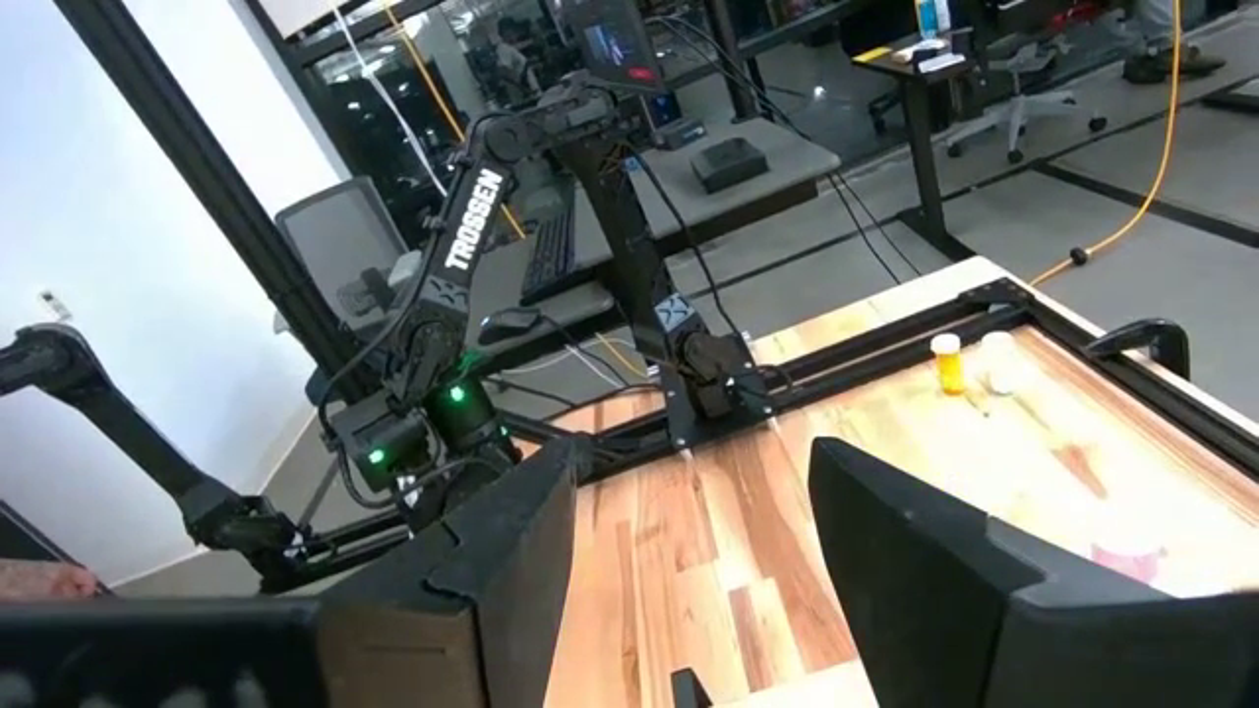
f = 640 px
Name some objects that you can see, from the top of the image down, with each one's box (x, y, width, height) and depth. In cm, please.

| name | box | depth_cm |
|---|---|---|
| gray desk | [574, 118, 266, 149] | 106.0 |
| computer monitor | [275, 177, 132, 153] | 263.6 |
| black keyboard | [519, 205, 73, 102] | 124.4 |
| white bottle cap | [930, 332, 32, 24] | 65.4 |
| yellow pill bottle | [930, 332, 36, 63] | 65.3 |

